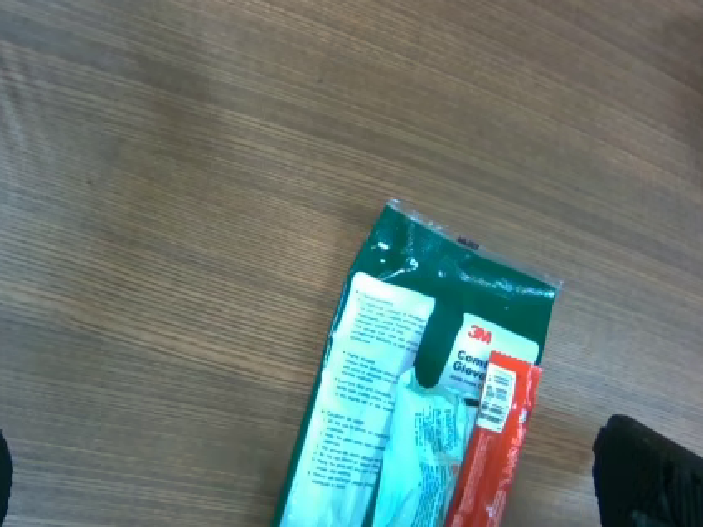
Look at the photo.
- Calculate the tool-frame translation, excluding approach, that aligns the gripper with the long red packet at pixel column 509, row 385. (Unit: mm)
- 116 millimetres right, then 136 millimetres down.
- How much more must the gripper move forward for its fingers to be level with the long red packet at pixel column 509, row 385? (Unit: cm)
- 18.5 centimetres.
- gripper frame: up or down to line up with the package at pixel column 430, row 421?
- Down.
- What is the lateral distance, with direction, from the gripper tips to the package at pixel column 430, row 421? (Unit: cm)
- 6.3 centimetres right.
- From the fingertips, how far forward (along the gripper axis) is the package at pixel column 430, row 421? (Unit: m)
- 0.154 metres.
